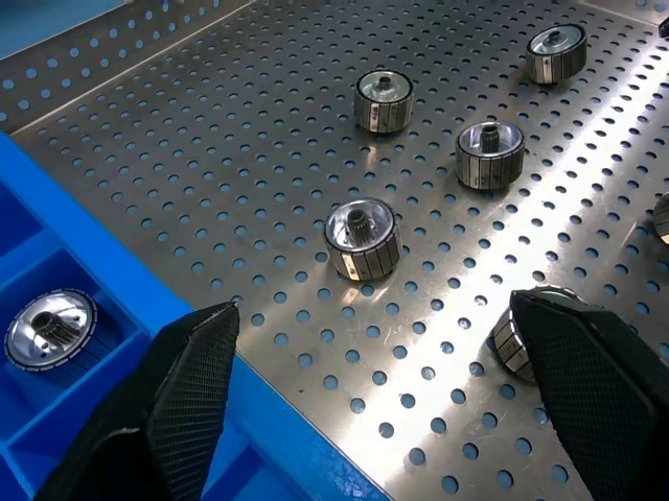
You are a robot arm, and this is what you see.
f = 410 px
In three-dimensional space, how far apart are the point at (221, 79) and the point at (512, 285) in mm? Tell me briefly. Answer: That's roughly 261mm.
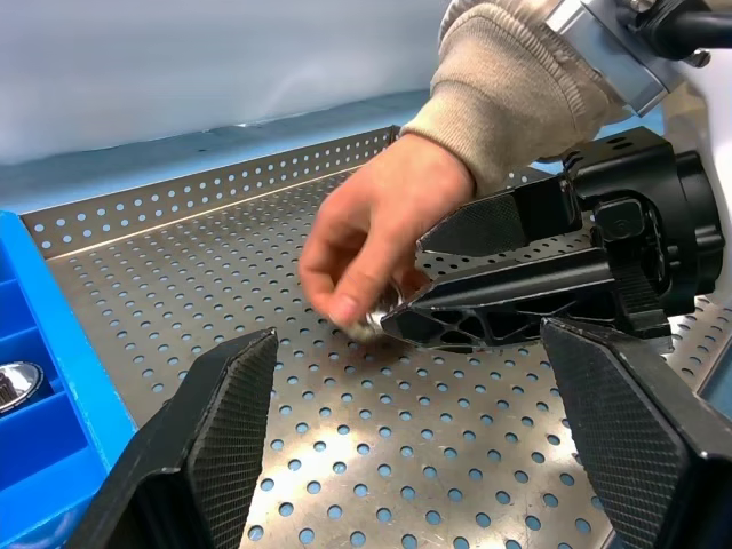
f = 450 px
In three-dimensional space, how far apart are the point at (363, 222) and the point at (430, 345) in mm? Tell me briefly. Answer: That's roughly 103mm.
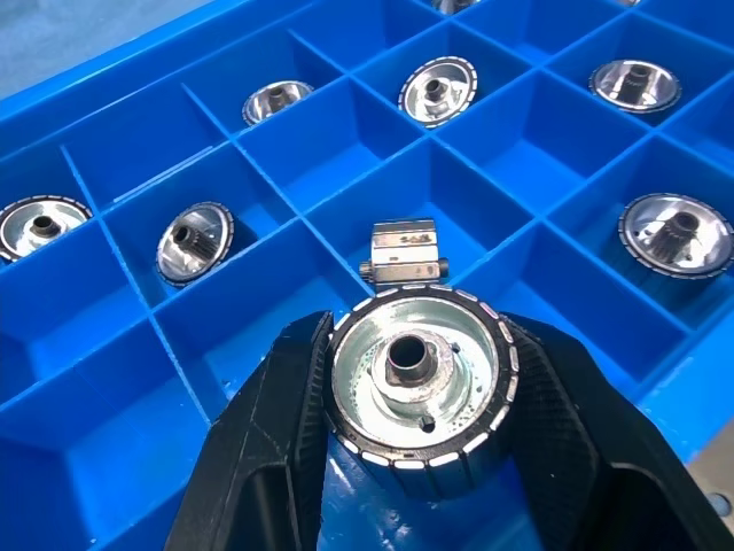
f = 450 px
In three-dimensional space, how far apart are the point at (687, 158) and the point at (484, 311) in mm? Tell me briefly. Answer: That's roughly 108mm.
